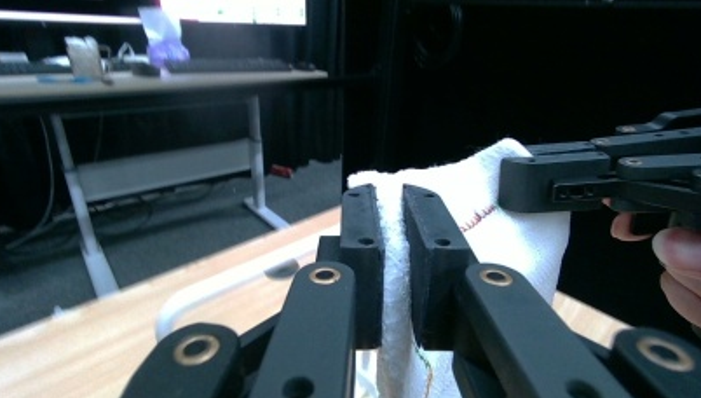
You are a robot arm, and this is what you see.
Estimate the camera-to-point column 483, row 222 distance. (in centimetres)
15.0 cm.
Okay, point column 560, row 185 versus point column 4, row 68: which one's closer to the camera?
Point column 560, row 185.
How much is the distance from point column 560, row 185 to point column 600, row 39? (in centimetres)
108.2 cm.
